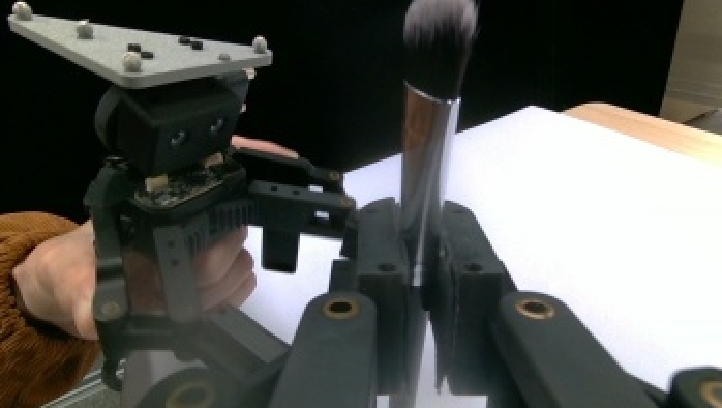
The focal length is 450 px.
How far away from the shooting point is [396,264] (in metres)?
0.080

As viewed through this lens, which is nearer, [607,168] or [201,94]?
[201,94]

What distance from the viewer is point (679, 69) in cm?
141.1

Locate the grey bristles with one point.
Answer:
[441, 21]

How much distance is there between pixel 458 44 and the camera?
0.228 feet

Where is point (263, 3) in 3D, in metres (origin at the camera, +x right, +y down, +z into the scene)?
(-0.149, -0.310, 0.698)

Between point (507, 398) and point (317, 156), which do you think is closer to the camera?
point (507, 398)

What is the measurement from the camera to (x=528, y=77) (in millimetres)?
973

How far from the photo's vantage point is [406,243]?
0.089 m

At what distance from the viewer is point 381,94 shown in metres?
0.835

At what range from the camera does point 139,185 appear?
7.48 inches

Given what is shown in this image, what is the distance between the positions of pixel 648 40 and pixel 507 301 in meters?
1.272

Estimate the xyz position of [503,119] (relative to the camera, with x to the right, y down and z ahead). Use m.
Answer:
(0.180, -0.106, 0.558)

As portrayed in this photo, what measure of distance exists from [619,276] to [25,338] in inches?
13.90

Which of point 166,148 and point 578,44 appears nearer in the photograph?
point 166,148

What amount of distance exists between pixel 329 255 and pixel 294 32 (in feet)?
1.572

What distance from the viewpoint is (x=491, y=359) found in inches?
3.06

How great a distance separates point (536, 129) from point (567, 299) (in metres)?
0.280
